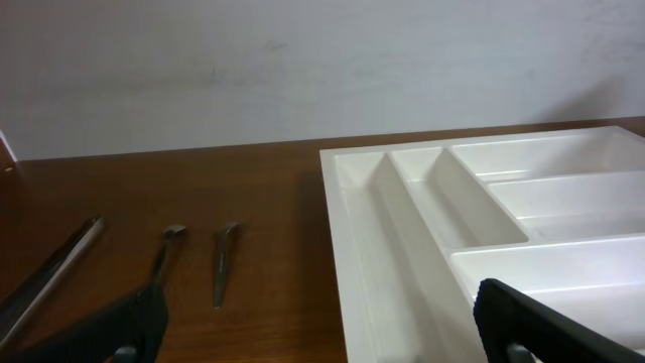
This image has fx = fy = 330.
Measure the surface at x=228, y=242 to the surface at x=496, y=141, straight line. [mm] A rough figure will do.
385 mm

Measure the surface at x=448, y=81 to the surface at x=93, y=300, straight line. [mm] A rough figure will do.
598 mm

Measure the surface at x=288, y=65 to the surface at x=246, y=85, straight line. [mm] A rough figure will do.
81 mm

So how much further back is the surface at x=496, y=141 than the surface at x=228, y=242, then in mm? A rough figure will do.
By about 86 mm.

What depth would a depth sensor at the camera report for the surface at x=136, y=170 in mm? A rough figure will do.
Looks like 543 mm.

